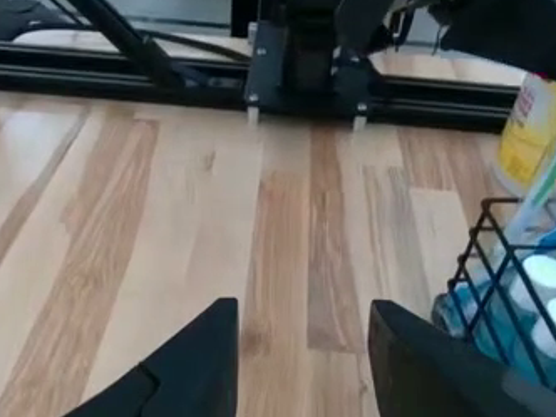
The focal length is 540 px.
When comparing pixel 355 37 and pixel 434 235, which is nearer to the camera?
pixel 355 37

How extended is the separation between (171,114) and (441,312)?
329mm

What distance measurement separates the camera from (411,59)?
67.8 cm

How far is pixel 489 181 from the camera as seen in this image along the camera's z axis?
506 millimetres

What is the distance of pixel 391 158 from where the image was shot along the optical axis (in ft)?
1.71

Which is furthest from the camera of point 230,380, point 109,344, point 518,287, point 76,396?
point 109,344

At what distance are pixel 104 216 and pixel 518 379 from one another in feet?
1.28

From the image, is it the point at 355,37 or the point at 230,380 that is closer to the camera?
the point at 230,380

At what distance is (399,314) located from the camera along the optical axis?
0.10 meters

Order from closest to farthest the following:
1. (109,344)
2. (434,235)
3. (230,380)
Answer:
(230,380) < (109,344) < (434,235)

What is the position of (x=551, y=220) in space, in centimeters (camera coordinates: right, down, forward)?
(15.1, 0.7, 30.5)

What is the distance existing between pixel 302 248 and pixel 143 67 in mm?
264

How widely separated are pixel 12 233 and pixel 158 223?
4.32 inches

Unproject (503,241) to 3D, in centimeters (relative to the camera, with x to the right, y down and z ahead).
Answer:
(11.7, 1.8, 28.7)

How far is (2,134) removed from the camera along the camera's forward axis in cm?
49.7

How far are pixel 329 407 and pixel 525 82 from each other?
1.046 feet

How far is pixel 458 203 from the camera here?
1.561ft

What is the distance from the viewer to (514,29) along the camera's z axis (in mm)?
251

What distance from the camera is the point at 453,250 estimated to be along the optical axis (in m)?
0.43

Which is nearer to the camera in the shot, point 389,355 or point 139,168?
point 389,355

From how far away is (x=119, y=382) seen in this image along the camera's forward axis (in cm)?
6.9

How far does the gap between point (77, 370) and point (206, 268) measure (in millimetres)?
115

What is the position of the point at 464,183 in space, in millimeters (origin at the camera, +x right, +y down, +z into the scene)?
(168, -22, 501)
